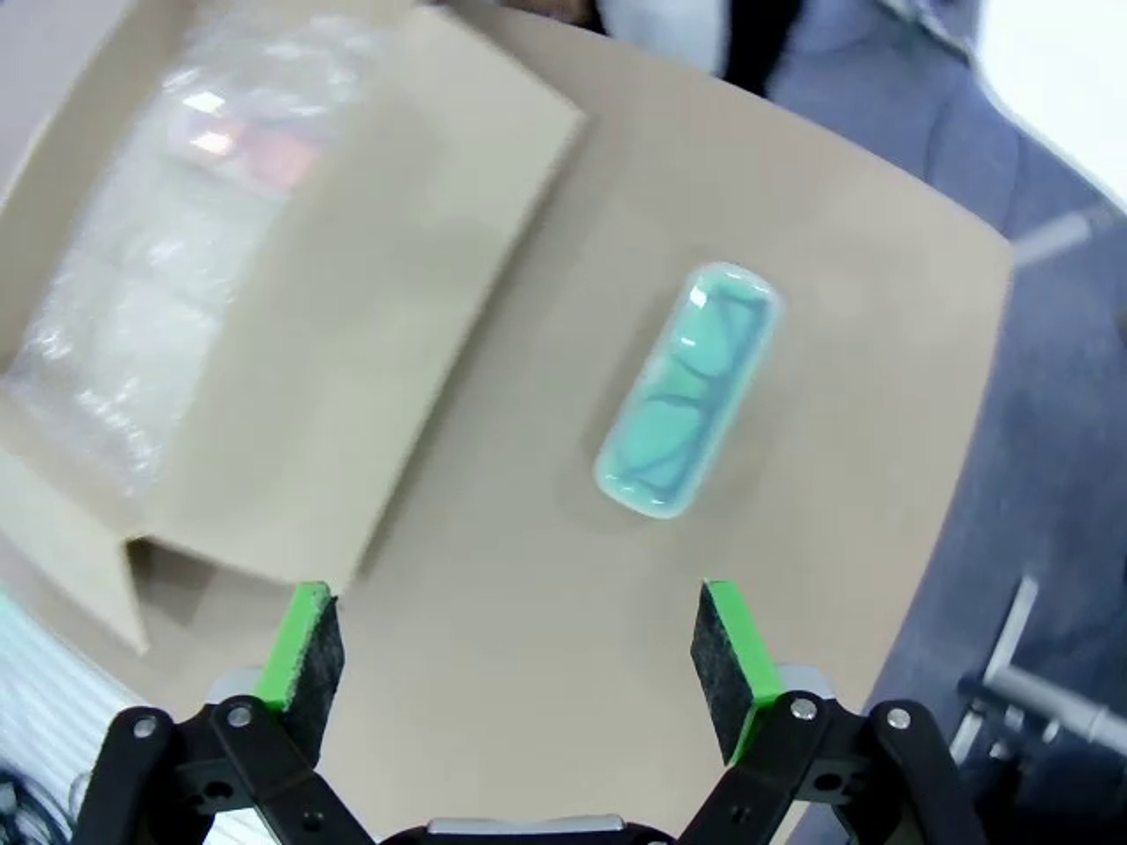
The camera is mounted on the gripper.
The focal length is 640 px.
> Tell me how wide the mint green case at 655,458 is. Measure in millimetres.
Roughly 59 mm
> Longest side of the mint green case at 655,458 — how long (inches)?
Roughly 6.2 in
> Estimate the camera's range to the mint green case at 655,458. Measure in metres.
Roughly 0.364 m
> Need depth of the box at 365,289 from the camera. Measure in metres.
Roughly 0.331 m
